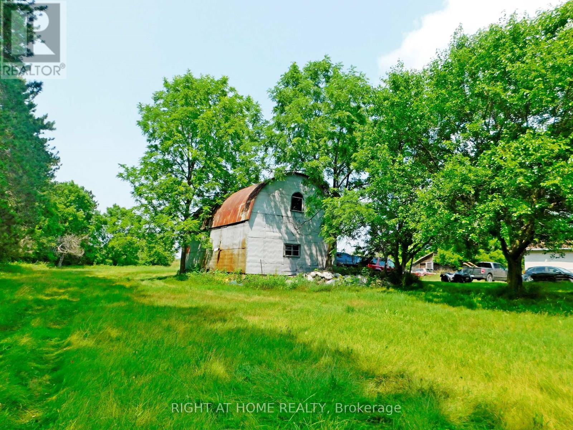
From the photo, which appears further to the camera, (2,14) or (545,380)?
(2,14)

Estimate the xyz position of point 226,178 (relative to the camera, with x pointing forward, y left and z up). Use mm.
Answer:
(26984, 5780, 3516)

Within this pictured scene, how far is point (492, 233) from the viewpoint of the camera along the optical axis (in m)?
13.0

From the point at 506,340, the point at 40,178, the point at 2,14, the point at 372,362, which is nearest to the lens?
the point at 372,362

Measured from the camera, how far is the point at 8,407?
302 cm

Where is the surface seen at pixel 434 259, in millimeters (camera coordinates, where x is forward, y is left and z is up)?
(41469, -21746, -6510)

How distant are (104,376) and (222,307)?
19.3ft

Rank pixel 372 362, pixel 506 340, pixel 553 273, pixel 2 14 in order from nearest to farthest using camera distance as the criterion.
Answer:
pixel 372 362 → pixel 506 340 → pixel 2 14 → pixel 553 273

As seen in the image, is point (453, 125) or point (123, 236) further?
point (123, 236)

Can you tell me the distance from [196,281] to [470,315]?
51.8ft

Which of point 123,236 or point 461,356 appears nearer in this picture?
point 461,356

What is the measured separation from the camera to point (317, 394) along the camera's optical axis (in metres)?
3.41

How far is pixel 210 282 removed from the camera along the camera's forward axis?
62.2 feet

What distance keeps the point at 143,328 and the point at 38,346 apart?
5.95ft

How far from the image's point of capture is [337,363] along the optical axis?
4516mm

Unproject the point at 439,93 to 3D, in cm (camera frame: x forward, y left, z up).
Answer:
(1384, -750, 595)

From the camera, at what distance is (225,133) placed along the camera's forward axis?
26125mm

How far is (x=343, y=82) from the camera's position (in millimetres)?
22516

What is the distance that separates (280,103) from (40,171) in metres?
20.6

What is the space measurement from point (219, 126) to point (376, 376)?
2610cm

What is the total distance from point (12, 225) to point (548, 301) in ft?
105

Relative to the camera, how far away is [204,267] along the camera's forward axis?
2566cm

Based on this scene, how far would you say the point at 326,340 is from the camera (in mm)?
5898
